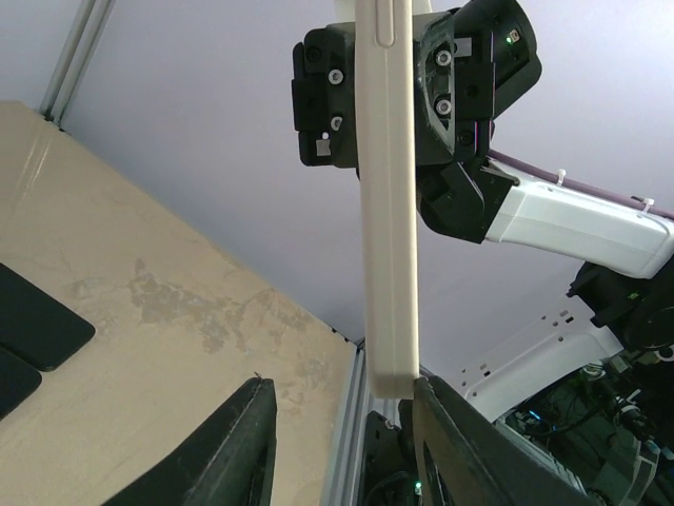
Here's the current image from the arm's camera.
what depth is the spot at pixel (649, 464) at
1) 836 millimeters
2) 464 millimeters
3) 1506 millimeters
3
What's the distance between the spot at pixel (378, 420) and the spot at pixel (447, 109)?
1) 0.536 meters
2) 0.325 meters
1
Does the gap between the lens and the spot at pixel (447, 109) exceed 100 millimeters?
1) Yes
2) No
1
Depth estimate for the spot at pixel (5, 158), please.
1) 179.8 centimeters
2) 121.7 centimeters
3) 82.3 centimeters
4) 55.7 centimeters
4
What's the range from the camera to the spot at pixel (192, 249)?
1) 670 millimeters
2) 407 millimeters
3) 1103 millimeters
1
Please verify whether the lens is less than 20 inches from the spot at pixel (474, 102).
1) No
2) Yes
2
